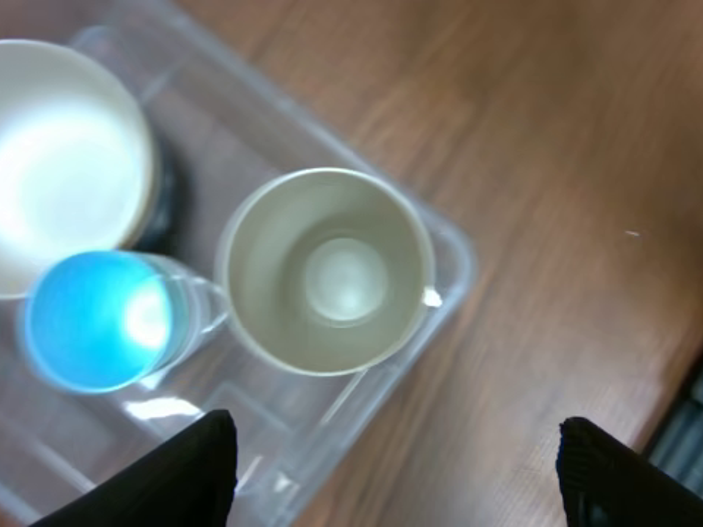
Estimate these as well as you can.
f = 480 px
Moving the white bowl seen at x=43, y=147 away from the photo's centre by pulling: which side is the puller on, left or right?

left

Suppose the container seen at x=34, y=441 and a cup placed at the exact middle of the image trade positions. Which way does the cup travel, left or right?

left

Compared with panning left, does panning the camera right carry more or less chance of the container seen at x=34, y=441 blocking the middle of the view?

less

